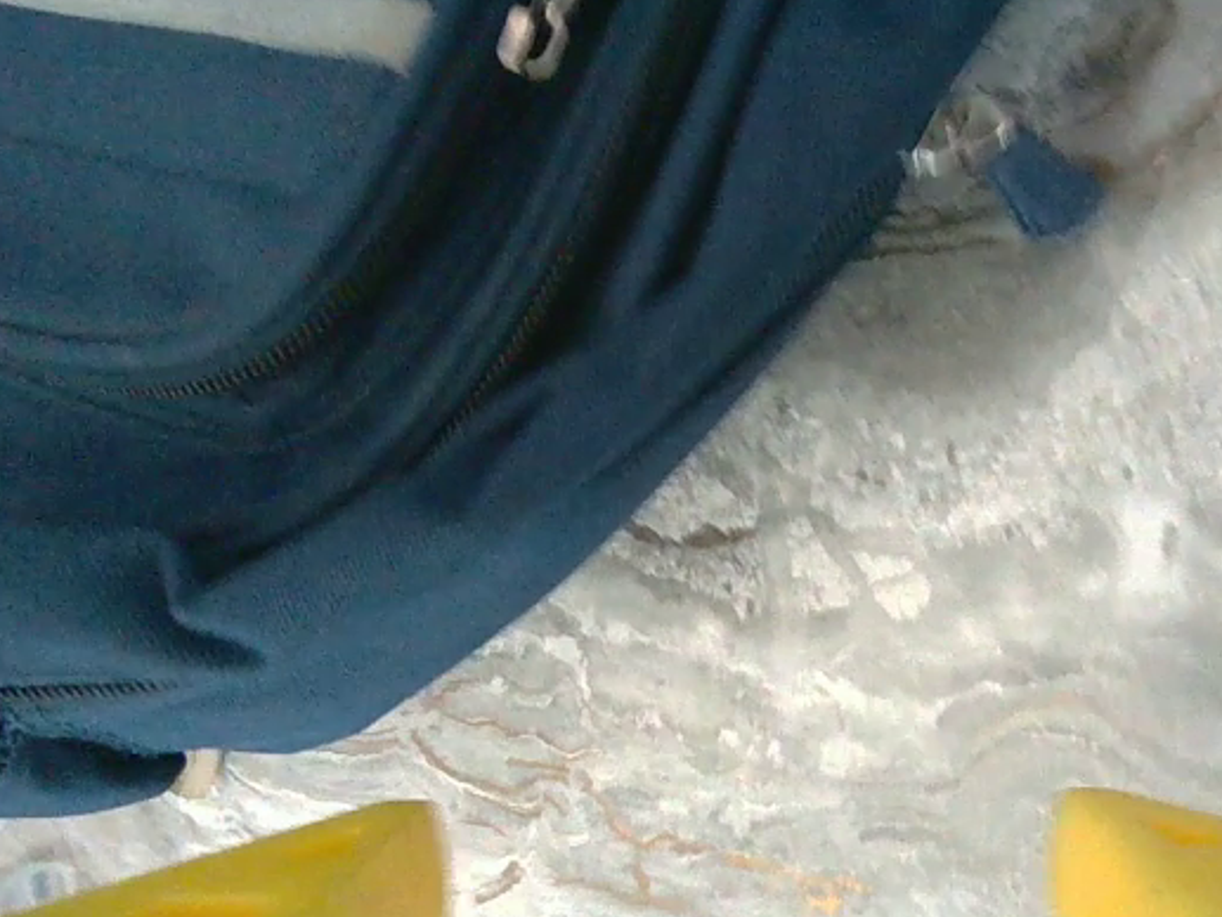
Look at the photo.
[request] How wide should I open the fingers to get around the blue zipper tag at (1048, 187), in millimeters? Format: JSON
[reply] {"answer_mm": 13}
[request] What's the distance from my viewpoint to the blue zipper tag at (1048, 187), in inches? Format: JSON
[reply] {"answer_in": 6.1}
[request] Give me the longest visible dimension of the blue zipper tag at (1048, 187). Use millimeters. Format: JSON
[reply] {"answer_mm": 18}
